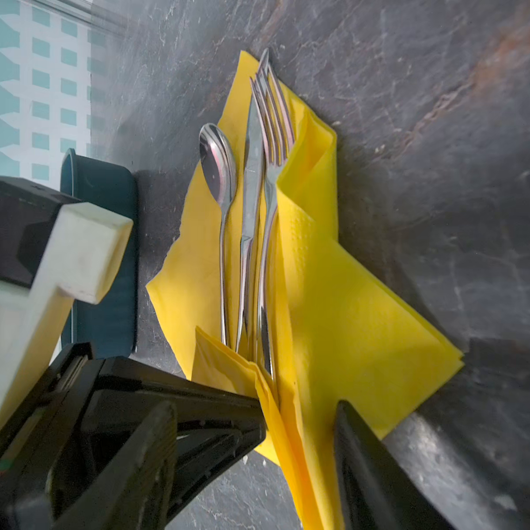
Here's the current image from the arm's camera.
Q: Straight-line distance from the fingertips of the gripper to the napkin at [360, 350]: greater than 9 centimeters?
A: No
Q: compared to the napkin at [360, 350], is the spoon at [215, 151] farther from or closer to the camera?
A: Farther
Q: Horizontally in the photo, is the path from the napkin at [360, 350] to the spoon at [215, 151] to the right or to the left?
A: Left
Q: Toward the napkin at [360, 350] in the image: is the spoon at [215, 151] moved up or down?
A: Down
